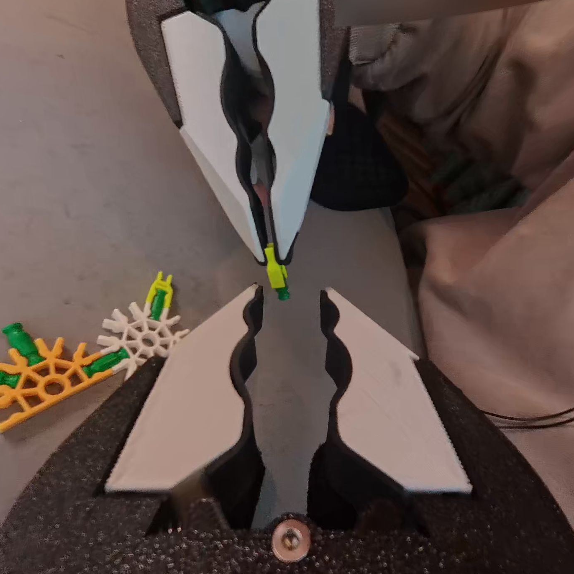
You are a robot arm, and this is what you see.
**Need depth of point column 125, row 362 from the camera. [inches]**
5.4 inches

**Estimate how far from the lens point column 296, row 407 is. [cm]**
17.7 centimeters

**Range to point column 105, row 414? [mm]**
75 millimeters

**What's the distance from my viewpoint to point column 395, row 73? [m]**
0.291 meters

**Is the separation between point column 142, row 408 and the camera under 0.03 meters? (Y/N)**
N

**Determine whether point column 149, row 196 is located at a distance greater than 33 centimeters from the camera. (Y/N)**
N

